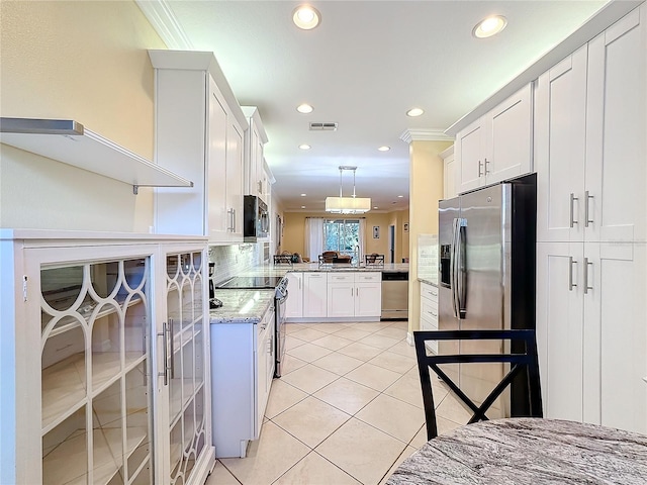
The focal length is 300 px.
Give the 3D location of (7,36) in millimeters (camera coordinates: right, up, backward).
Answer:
(-932, 607, -874)

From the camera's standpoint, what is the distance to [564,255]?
1651mm

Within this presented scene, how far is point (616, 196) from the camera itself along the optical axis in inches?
53.6

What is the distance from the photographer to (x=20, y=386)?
565mm

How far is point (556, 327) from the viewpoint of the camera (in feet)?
5.64

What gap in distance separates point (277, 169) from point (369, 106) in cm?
282

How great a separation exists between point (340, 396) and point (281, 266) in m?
3.20

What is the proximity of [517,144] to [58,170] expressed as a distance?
98.0 inches

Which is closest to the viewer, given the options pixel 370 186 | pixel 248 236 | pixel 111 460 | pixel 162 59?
pixel 111 460

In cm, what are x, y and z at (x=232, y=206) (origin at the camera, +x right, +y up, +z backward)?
(-71, 28, -230)

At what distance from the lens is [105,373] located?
86 cm

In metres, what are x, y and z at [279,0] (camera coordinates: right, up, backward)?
(-0.24, 1.30, -1.59)

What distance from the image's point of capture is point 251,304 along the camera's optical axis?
206cm

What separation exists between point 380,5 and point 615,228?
1628 millimetres

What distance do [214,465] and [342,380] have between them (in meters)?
1.36

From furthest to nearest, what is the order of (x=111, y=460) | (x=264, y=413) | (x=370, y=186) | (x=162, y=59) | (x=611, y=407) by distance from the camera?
(x=370, y=186) > (x=264, y=413) > (x=162, y=59) > (x=611, y=407) > (x=111, y=460)

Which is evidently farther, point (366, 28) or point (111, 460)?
point (366, 28)

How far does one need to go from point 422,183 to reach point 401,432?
2.73 meters

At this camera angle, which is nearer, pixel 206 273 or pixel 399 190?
pixel 206 273

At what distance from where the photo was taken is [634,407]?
1291 mm

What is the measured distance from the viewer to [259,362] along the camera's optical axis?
1839 millimetres

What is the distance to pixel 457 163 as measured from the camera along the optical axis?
9.26 ft
